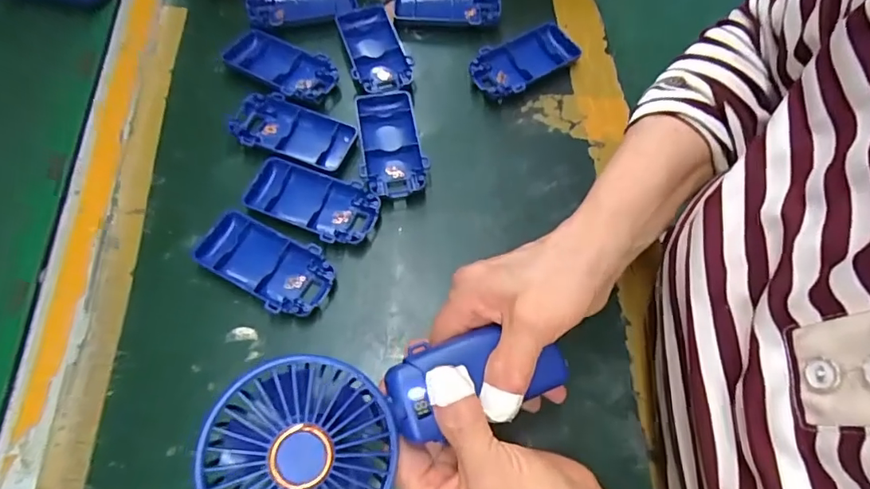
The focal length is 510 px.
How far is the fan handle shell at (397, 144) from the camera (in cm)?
39.0
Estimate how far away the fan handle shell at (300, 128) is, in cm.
39.3
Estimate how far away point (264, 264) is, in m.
0.339
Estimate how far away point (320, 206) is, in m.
0.360
